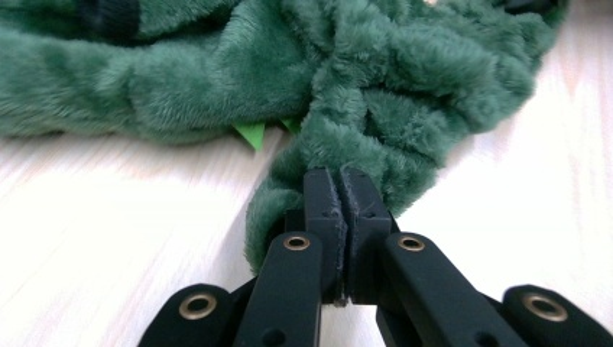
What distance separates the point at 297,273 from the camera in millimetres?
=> It's about 60 mm away.
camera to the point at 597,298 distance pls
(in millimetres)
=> Its depth is about 119 mm.
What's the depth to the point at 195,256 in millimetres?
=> Approximately 116 mm.
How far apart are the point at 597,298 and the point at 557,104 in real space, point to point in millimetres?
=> Just about 99 mm.
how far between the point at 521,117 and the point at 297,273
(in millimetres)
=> 157 mm or so.
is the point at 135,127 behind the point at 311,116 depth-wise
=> Yes
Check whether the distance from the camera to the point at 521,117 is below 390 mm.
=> Yes
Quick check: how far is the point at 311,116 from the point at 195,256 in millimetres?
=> It's about 67 mm.
